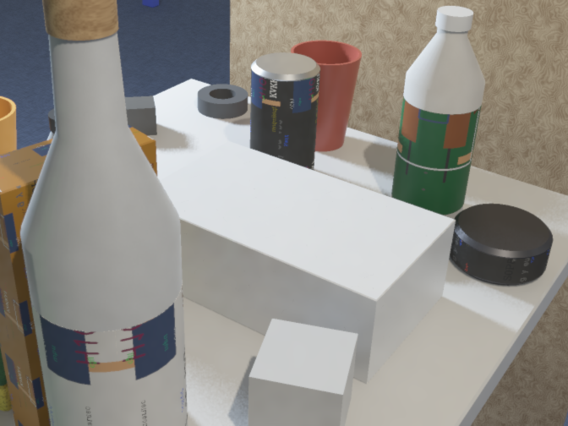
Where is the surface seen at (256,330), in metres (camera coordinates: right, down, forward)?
(-0.021, 0.090, 0.613)

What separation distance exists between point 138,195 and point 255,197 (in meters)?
0.278

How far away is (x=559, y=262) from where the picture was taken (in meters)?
0.709

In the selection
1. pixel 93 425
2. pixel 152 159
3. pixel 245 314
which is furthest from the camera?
pixel 245 314

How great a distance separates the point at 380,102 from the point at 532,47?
0.682ft

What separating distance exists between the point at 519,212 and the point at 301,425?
0.320 m

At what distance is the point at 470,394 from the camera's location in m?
0.564

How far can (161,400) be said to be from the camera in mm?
418

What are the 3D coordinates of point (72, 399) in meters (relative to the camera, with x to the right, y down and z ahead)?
(-0.107, 0.094, 0.404)

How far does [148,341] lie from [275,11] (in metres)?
0.729

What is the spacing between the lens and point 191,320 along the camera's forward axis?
0.622 m

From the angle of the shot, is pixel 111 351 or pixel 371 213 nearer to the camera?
pixel 111 351

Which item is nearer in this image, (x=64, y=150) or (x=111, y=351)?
(x=64, y=150)

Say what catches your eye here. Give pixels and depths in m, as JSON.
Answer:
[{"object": "box", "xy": [307, 250], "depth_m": 0.577}, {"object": "can", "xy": [285, 106], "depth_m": 0.751}, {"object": "block", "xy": [302, 376], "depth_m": 0.489}]

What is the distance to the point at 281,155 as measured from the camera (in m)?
0.778

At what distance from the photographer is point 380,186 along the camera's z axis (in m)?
0.815

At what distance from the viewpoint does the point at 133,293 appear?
373 millimetres

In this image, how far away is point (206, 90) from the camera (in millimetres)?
963
